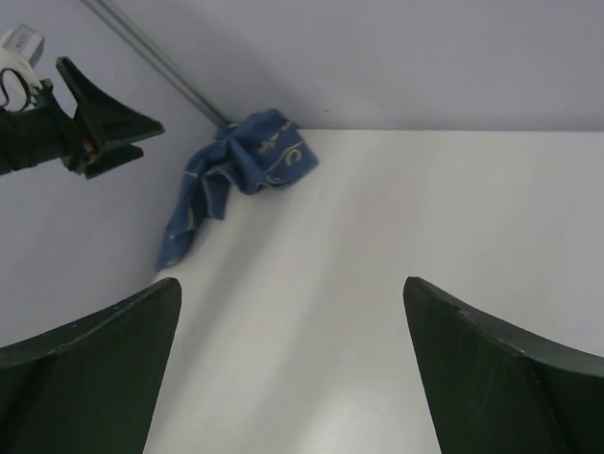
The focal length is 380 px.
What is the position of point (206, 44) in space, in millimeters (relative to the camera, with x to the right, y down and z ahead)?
(-172, -330, 681)

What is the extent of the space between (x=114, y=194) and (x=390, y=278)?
61.8 cm

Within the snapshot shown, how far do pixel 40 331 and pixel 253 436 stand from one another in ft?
1.78

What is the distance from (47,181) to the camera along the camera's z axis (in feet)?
2.34

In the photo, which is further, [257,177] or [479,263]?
[257,177]

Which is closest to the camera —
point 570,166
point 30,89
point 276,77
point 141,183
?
point 30,89

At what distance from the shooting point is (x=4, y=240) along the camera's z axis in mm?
686

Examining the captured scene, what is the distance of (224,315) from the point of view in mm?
635

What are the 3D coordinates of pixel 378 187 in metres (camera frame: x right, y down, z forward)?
(0.119, -0.062, 0.585)

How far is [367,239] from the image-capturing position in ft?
1.80

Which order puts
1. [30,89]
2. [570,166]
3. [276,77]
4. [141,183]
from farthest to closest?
[141,183] → [276,77] → [570,166] → [30,89]

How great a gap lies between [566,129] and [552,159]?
4.8cm

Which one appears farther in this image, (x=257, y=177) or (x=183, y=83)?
(x=183, y=83)

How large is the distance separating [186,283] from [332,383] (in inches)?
15.56

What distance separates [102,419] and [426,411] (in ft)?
1.25

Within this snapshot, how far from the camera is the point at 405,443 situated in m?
0.39

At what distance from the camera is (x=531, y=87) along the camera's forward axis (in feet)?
1.42

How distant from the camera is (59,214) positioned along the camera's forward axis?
2.421 feet

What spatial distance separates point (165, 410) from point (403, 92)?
24.32 inches

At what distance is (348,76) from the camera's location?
0.58 m

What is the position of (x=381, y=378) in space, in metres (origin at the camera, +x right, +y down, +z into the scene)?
(0.093, 0.176, 0.434)

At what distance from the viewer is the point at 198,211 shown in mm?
791

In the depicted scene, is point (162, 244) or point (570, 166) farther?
point (162, 244)
